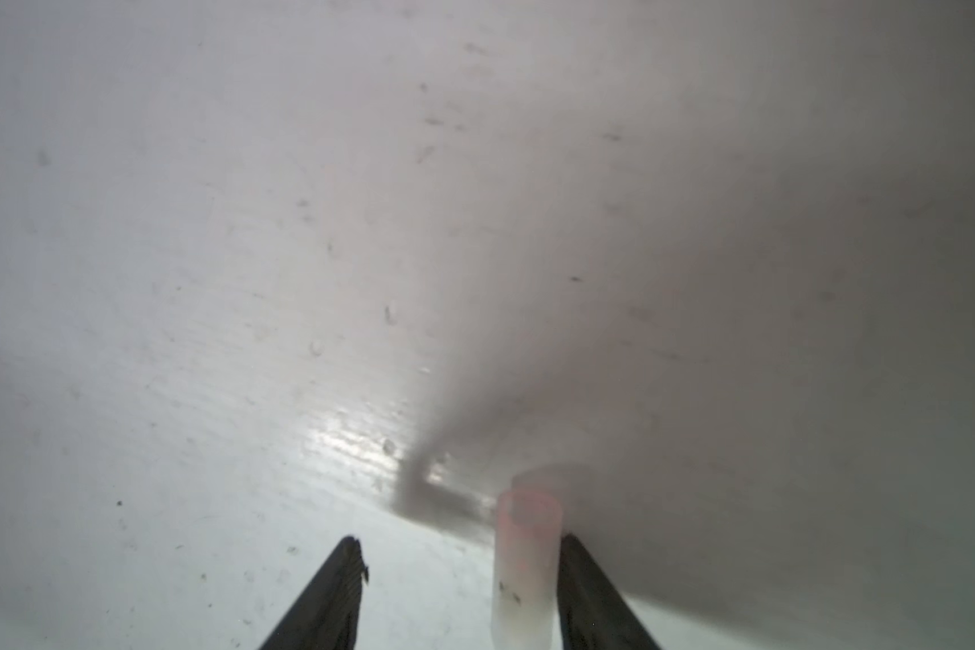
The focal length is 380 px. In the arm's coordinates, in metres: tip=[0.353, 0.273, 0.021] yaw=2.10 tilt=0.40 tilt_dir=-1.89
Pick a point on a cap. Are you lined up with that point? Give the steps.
Cap: at (525, 580)
Where the gripper would land: (465, 529)
Error right in the image ≈ 0.017 m
Error up in the image ≈ -0.006 m
Image right, in the arm's axes = (cos(yaw), sin(yaw)) = (cos(2.10), sin(2.10)) = (-0.505, 0.863)
Image up, in the arm's axes = (-sin(yaw), cos(yaw)) = (-0.863, -0.505)
Move = error right × image right + error up × image up = 0.017 × (-0.505, 0.863) + (-0.006) × (-0.863, -0.505) = (-0.003, 0.018) m
New position = tip + move = (0.353, 0.273) + (-0.003, 0.018) = (0.350, 0.291) m
Length of the move = √((-0.003)² + 0.018²) = 0.018 m
Lined up (within 0.02 m)? 0.018 < 0.02, so yes
